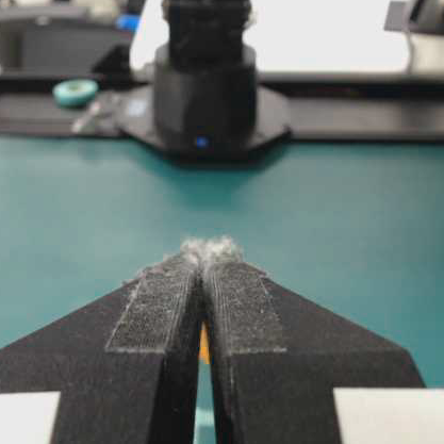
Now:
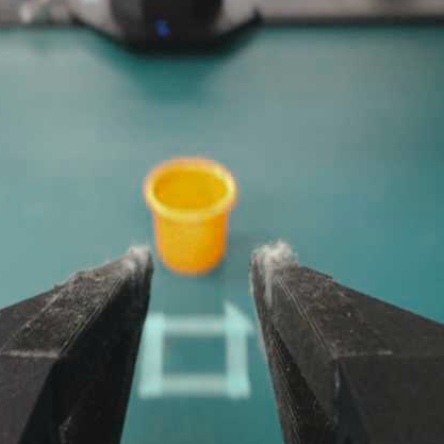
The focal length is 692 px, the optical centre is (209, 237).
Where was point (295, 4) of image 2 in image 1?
[323, 123]
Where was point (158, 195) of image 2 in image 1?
hidden
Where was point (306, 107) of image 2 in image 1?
[333, 216]
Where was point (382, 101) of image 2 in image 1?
[405, 213]
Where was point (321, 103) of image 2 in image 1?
[347, 213]
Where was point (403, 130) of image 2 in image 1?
[424, 240]
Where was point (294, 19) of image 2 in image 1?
[322, 137]
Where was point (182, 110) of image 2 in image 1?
[218, 216]
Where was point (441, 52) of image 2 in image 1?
out of view
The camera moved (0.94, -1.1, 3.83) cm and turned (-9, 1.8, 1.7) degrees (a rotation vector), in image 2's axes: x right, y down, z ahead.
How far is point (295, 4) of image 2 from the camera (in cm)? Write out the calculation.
Same point in image 1: (323, 123)
Lens distortion: small
Corrected for the turn = (323, 123) rotated by (9, -1.8, -1.7) degrees = (300, 5)
Disparity in x = 300 - 295 = 5 px, too small to triangulate
Estimated depth: about 79.0 cm
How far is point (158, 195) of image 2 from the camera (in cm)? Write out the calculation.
Same point in image 1: hidden, so can't triangulate
Estimated depth: about 47.8 cm
